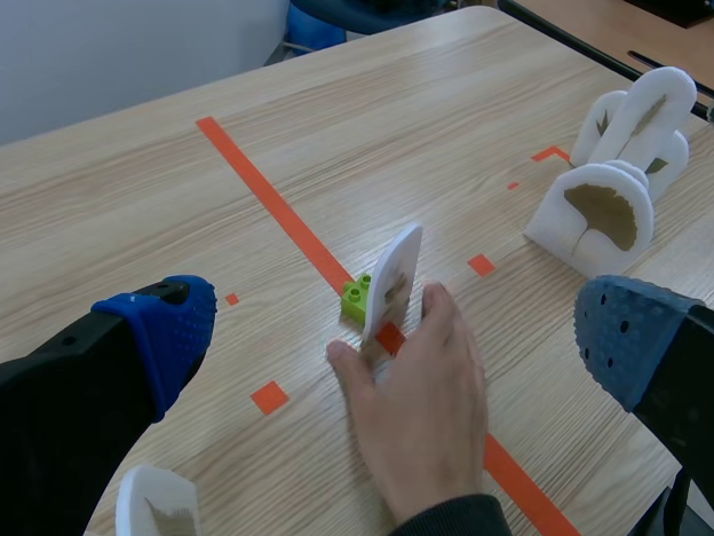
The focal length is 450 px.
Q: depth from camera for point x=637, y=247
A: About 35.6 cm.
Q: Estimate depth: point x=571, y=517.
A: About 28.1 cm.
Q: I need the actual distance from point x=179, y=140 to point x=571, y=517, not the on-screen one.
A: About 48.5 cm.
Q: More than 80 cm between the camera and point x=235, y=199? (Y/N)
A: N.
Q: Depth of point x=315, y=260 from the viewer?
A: About 39.6 cm.
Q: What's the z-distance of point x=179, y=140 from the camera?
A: About 48.3 cm.
